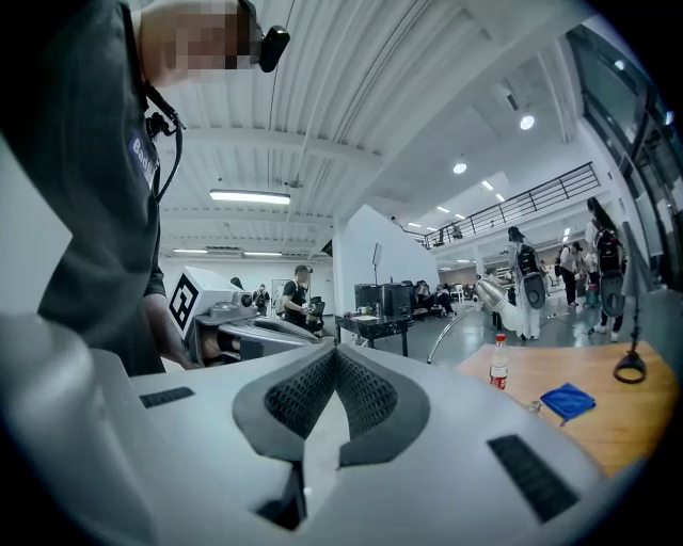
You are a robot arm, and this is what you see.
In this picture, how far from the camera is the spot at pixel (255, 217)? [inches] 123.0
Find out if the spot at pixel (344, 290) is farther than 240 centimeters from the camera Yep.
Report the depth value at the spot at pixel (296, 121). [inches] 51.8
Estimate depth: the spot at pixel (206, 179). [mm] 1897
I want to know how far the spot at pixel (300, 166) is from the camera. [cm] 172.3
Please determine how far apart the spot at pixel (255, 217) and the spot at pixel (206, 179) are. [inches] 50.9
